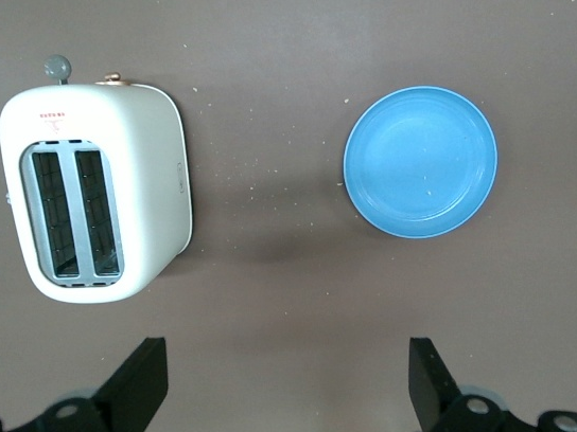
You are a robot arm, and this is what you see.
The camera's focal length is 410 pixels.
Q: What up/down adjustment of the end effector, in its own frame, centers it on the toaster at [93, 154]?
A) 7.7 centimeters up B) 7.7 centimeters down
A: A
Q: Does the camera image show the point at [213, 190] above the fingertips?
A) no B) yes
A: B
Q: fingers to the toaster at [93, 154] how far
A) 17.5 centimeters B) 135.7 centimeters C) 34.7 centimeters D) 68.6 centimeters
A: C
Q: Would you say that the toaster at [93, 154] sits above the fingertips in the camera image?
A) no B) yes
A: B
